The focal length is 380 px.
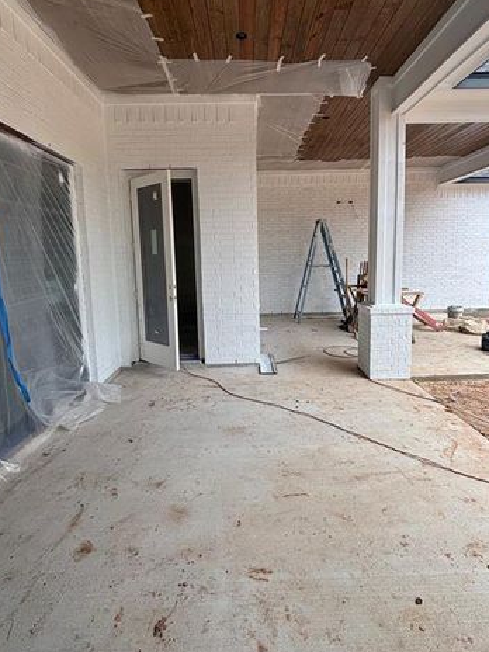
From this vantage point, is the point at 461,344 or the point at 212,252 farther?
the point at 461,344

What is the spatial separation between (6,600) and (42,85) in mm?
3225

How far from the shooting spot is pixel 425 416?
3.06 metres

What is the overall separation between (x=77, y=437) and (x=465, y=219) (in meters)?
7.90

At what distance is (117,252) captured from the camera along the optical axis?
432 centimetres

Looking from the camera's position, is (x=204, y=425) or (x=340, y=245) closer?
(x=204, y=425)

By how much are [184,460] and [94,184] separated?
9.45 ft

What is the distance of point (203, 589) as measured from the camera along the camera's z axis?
1626 mm

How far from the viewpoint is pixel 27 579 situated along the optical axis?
5.60 feet

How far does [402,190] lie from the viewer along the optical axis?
3713 millimetres

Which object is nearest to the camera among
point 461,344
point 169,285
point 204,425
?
point 204,425

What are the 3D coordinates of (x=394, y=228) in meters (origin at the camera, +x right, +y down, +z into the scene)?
(1.56, -1.02, 3.76)

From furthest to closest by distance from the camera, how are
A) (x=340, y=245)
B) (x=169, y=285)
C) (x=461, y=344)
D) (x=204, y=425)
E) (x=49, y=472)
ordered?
1. (x=340, y=245)
2. (x=461, y=344)
3. (x=169, y=285)
4. (x=204, y=425)
5. (x=49, y=472)

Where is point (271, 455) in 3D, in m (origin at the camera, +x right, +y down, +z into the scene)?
(0.19, 0.85, 2.58)

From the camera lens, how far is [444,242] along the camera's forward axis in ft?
24.5

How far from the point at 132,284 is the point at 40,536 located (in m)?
2.96

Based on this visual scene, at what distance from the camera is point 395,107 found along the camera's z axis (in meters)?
3.42

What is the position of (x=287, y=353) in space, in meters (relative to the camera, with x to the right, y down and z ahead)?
(0.58, 0.34, 5.01)

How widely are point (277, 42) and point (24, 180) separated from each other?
221 centimetres

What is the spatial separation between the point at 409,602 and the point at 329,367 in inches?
116

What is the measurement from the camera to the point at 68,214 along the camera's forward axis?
3368 mm

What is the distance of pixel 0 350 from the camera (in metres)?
2.43

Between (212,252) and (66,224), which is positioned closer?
(66,224)
